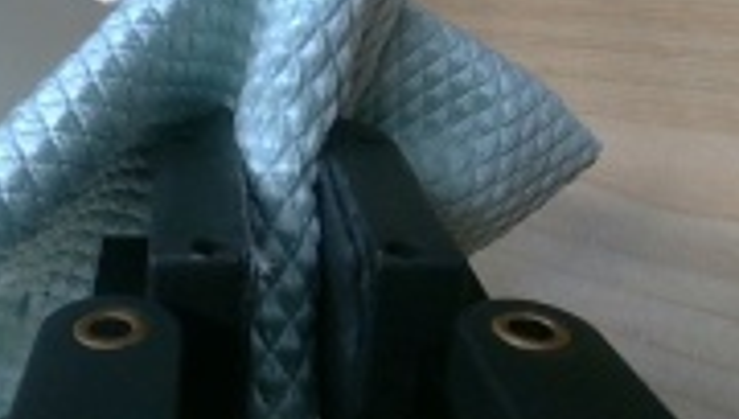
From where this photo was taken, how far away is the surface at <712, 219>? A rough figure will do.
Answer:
Roughly 185 millimeters from the viewpoint.
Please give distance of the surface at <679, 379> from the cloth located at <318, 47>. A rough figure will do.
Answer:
It's about 104 millimeters.
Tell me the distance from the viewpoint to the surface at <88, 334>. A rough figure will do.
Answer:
The surface at <88, 334> sits about 70 millimeters away.
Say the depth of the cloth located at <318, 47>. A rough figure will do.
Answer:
That's 98 millimeters.
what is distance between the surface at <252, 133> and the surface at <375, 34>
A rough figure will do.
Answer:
That's roughly 21 millimeters.
